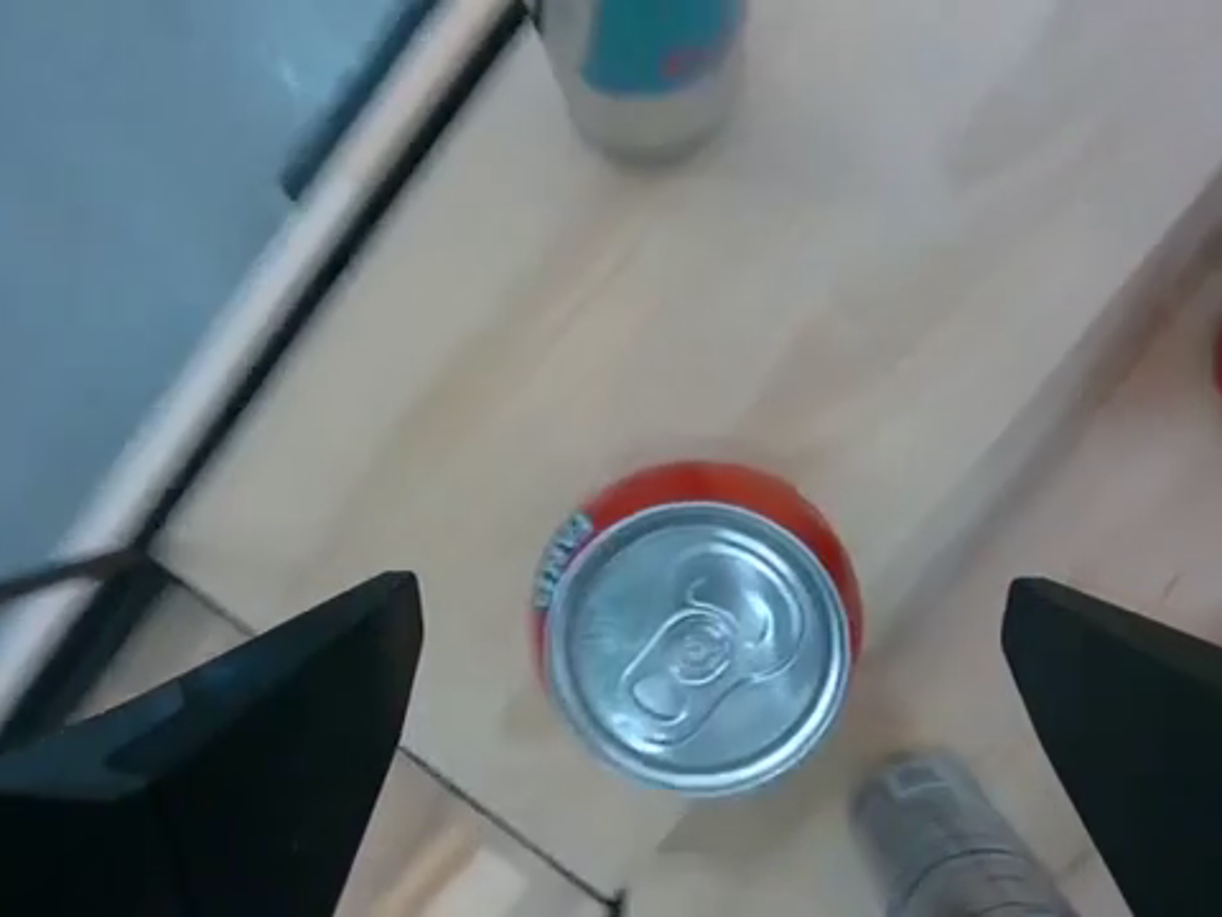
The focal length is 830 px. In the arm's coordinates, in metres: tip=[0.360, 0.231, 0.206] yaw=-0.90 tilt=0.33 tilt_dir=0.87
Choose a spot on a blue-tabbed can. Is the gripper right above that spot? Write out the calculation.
Blue-tabbed can: at (642, 52)
Spot straight below the gripper: (713, 567)
Offset right in the image ≈ -0.013 m
Offset up in the image ≈ 0.102 m
Image right, in the arm's axes = (cos(yaw), sin(yaw)) = (cos(-0.90), sin(-0.90)) = (0.622, -0.783)
Image up, in the arm's axes = (-sin(yaw), cos(yaw)) = (0.783, 0.622)
Move = offset right · image right + offset up · image up = -0.013 · (0.622, -0.783) + 0.102 · (0.783, 0.622) = (0.072, 0.074) m
New position = tip + move = (0.360, 0.231) + (0.072, 0.074) = (0.432, 0.305) m
Length of the move = √(0.072² + 0.074²) = 0.103 m
Lined up (within 0.02 m)? 0.103 ≥ 0.02, so no
